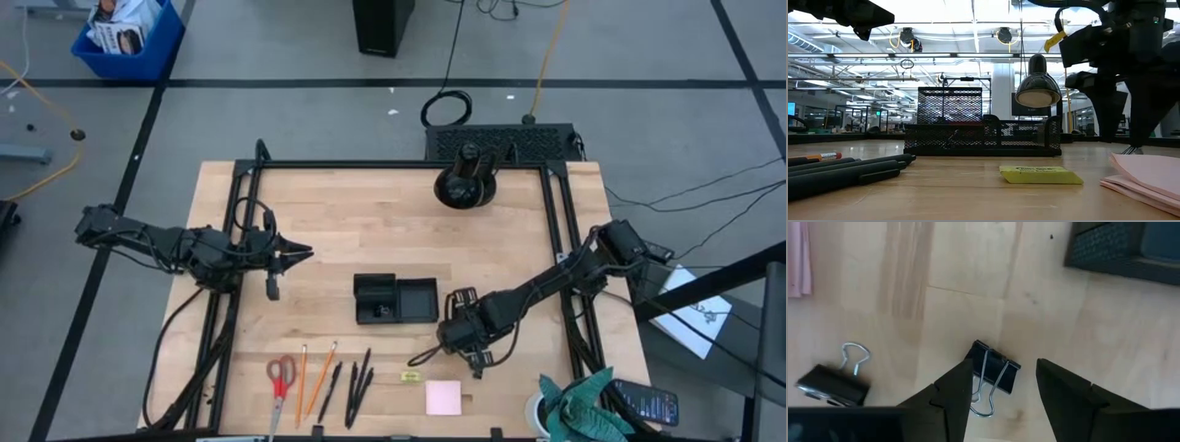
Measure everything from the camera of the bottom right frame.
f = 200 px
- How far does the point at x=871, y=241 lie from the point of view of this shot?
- It's about 4 in away.
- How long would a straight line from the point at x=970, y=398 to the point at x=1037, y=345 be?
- It's about 2 in.
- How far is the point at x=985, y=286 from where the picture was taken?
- Its depth is about 4 in.
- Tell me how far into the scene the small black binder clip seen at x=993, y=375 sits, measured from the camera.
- Approximately 5 in.
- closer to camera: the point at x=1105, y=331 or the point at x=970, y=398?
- The point at x=970, y=398 sits closer.
